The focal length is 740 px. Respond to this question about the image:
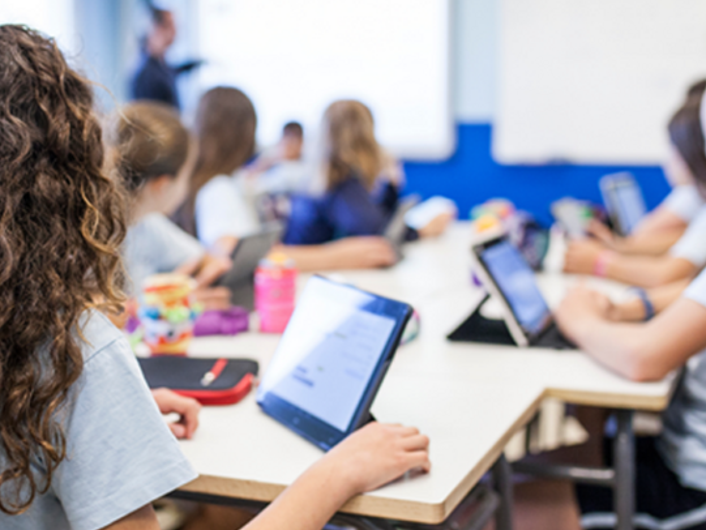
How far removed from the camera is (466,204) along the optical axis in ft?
15.3

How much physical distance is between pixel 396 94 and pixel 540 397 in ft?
12.3

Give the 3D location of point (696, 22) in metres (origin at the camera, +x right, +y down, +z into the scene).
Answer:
(1.87, -1.32, 4.03)

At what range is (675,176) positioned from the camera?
99.6 inches

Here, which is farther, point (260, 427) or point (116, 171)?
point (260, 427)

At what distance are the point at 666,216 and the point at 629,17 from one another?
5.68 ft

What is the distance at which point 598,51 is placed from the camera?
4.22 metres

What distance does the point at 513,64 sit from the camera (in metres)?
4.37

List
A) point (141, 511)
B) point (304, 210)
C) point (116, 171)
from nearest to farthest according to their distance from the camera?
point (141, 511)
point (116, 171)
point (304, 210)

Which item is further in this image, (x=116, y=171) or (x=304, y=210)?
(x=304, y=210)

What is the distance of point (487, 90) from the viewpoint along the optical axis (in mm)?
4537

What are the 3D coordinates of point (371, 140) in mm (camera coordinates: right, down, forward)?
(66, -449, 2655)

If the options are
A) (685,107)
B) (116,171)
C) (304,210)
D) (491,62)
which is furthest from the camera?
(491,62)

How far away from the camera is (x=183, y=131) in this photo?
1.88 metres

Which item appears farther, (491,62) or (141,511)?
(491,62)

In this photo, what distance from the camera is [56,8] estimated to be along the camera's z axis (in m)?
4.66

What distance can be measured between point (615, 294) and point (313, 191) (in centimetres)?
110

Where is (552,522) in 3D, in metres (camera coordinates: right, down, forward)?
(0.39, 0.50, 1.44)

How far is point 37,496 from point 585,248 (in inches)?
73.4

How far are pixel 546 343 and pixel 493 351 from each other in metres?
0.11

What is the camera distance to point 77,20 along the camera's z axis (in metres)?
4.79

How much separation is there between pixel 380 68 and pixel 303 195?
7.69 feet

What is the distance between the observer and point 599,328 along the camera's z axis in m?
1.41
